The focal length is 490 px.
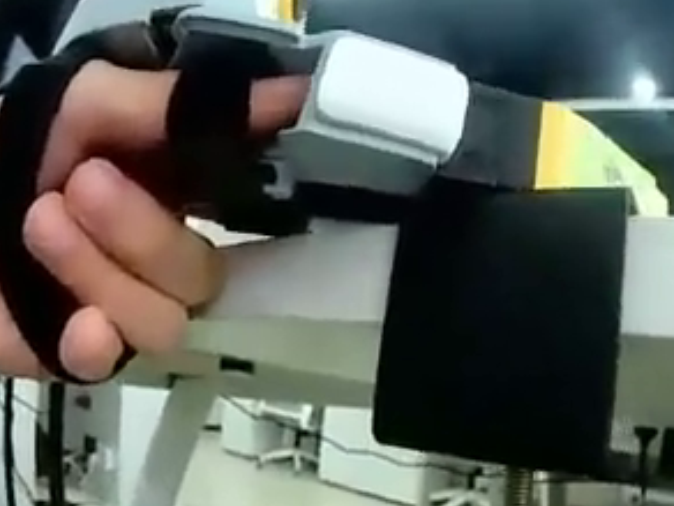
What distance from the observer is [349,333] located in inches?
5.27

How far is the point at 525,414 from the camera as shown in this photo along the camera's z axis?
0.073 m

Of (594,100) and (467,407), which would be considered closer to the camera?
(467,407)

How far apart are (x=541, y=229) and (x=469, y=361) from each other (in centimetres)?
2.7

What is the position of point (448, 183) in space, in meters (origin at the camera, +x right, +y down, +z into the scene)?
(0.023, -0.015, 0.103)

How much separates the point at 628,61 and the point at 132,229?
10.982ft

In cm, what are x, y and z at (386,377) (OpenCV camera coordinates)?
(0.9, 2.4, 9.0)

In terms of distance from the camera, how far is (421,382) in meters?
0.086

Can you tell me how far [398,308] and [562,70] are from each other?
3410 mm

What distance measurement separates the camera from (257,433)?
11.746ft

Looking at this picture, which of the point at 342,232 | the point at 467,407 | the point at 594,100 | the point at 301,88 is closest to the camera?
the point at 467,407

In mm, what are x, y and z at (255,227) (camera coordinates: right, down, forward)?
(-25, -8, 146)

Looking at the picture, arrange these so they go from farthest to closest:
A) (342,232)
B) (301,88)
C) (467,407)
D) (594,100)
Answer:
(594,100), (342,232), (301,88), (467,407)

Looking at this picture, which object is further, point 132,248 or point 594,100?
point 594,100

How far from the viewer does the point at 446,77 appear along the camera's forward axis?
99 mm

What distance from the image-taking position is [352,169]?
4.20 inches

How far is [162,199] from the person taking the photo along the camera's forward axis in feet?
0.428

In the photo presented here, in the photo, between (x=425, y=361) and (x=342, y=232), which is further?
(x=342, y=232)

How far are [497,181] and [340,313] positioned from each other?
4.8 centimetres

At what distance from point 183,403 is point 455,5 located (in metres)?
2.901

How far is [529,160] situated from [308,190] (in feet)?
0.181

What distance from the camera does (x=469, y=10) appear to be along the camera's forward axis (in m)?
2.756

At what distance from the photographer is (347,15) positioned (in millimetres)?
3047
